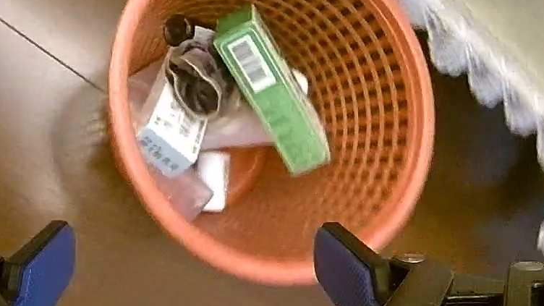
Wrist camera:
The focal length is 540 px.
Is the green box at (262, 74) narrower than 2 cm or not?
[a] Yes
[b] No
[b]
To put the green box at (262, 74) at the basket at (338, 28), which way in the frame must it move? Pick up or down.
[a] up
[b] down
[a]
